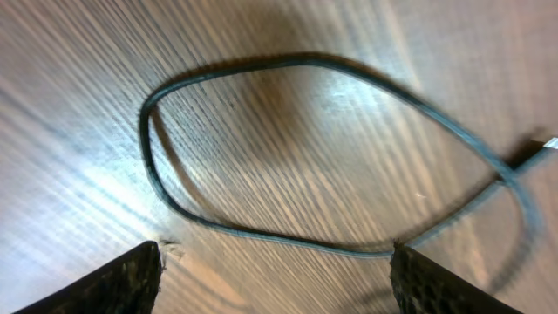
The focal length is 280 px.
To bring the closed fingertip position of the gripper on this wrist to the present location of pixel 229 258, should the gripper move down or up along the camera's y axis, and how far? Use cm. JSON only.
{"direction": "down", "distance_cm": 3.1}

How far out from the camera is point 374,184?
0.160 meters

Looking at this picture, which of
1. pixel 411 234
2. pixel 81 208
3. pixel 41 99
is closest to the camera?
pixel 41 99

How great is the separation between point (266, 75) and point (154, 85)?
0.166ft

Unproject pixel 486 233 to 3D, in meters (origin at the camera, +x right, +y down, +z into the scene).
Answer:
(0.135, 0.050, 0.184)

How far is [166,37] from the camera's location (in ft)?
0.391

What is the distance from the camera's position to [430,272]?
0.239ft

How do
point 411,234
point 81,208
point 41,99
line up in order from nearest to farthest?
1. point 41,99
2. point 81,208
3. point 411,234

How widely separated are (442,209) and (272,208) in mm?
104

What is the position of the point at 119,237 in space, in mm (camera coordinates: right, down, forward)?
(-95, 48, 167)

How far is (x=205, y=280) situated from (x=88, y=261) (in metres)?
0.073

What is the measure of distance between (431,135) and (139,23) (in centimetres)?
14.8

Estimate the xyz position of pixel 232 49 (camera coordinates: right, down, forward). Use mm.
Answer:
(-21, -47, 122)

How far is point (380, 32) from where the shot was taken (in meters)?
0.123

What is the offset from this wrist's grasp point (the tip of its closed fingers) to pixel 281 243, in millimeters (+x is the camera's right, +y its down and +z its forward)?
(2, 20, 82)

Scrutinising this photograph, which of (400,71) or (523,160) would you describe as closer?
(400,71)

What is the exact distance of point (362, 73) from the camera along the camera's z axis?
0.131 metres

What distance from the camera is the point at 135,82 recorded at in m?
0.127

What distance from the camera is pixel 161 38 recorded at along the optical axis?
11.9 centimetres

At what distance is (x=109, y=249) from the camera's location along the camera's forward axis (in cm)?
17.1

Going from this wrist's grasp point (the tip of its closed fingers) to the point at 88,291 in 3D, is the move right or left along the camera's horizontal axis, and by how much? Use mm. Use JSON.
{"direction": "left", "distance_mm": 41}

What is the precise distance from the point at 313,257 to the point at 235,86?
4.70 inches

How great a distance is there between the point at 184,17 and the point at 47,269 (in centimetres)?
17.7

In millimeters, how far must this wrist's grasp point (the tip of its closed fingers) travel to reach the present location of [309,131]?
69

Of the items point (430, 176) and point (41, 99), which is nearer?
point (41, 99)

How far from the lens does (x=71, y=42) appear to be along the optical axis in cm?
11.8
